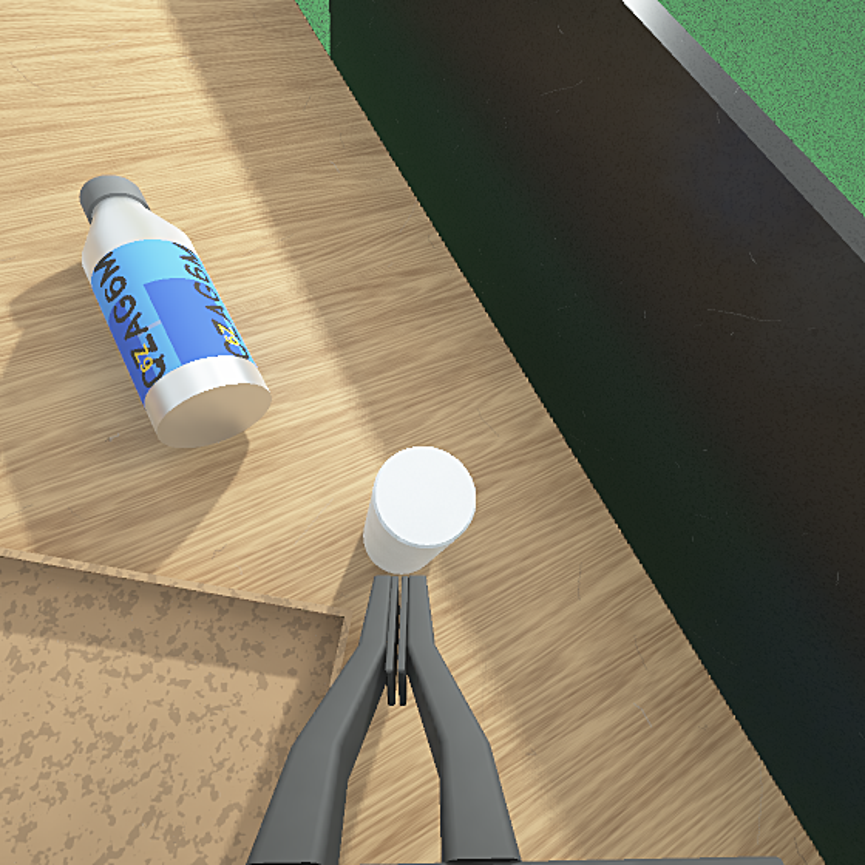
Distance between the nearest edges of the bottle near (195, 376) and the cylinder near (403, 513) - 7.1 centimeters
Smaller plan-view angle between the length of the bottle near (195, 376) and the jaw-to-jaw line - 60 degrees
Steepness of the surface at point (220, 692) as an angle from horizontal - 0 degrees
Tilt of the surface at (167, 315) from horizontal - 1 degree
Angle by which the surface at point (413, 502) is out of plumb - 90 degrees
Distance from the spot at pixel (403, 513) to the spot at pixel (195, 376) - 10.8 centimeters
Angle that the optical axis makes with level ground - 65 degrees
